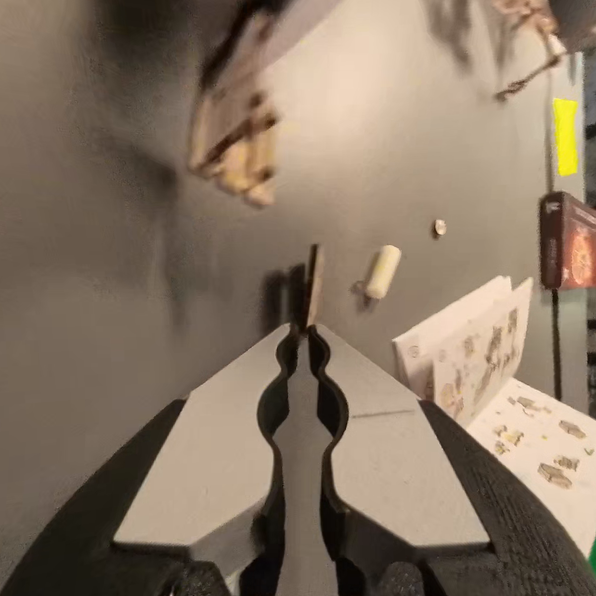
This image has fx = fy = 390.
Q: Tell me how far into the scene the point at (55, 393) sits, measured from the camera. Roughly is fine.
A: 10 cm
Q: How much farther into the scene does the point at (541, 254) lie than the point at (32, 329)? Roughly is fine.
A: 30 cm
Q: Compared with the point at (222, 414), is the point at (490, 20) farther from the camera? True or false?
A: true
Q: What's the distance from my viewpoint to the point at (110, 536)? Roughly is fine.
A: 6 cm
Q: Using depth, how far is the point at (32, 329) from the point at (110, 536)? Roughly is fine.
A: 6 cm
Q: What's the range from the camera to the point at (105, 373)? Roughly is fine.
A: 11 cm
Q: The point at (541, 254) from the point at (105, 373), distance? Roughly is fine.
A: 42 cm
